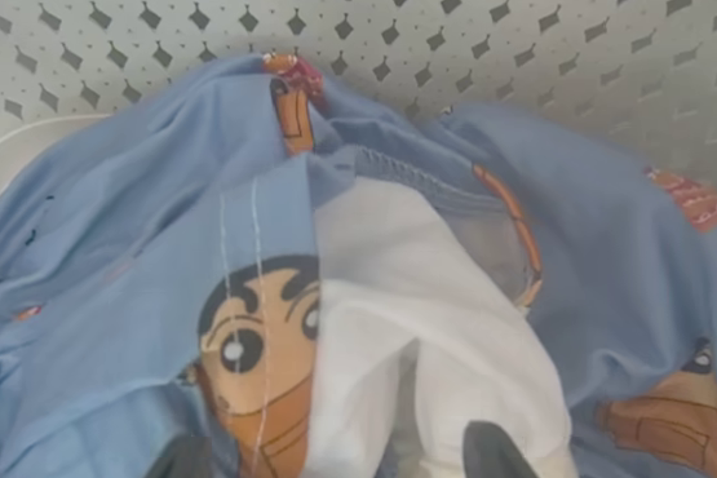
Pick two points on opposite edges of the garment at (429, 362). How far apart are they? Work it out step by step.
Physical size ≈ 4.3 cm
Endpoints: (318, 352), (556, 375)
Size in the image = √((556 − 318)² + (375 − 352)²) = 239 px
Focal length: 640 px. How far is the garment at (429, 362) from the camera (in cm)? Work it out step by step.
Depth = focal length × physical size / size in the image = 640 × 4.3 / 239 = 11.5 cm
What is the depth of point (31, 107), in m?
0.170
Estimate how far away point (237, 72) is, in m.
0.153
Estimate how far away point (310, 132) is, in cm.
14.0
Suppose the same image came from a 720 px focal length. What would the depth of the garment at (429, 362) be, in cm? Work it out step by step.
Depth = focal length × physical size / size in the image = 720 × 4.3 / 239 = 13.0 cm
